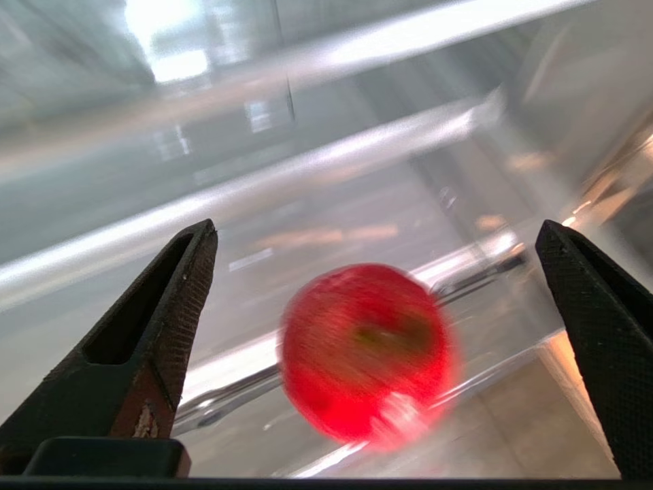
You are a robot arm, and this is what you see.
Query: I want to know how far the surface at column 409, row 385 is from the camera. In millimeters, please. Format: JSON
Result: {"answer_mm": 174}
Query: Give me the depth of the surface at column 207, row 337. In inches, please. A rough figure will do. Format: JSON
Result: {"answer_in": 10}
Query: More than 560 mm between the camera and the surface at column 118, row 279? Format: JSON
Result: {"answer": false}
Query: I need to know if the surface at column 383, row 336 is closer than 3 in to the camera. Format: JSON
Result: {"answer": false}
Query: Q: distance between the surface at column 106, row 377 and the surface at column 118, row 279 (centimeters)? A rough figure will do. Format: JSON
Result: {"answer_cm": 20}
